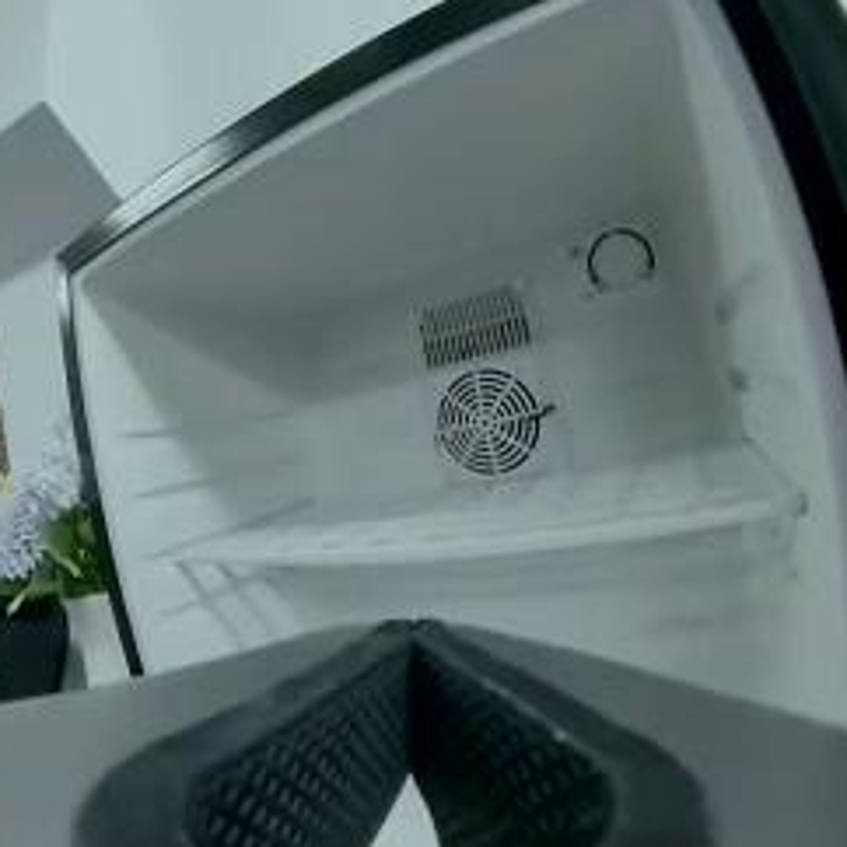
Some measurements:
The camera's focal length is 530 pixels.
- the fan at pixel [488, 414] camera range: 15.4 in
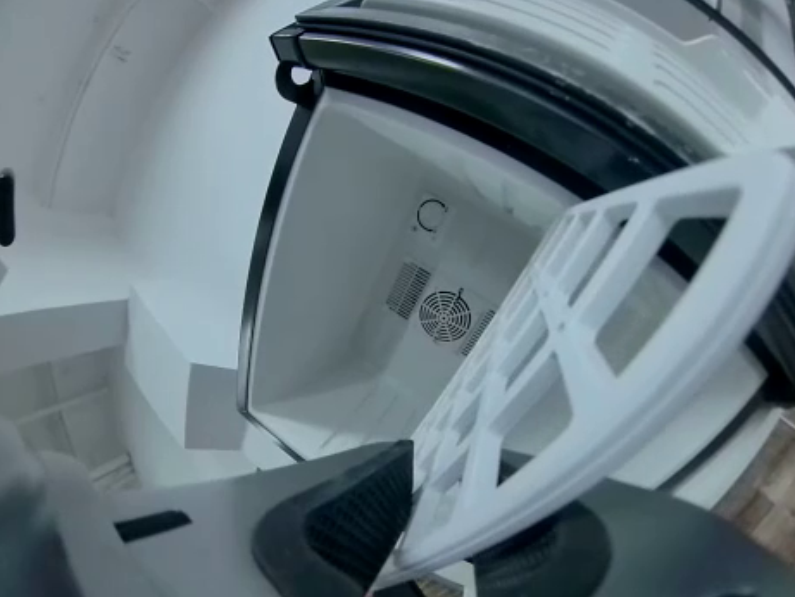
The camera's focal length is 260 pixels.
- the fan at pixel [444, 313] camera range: 15.4 in
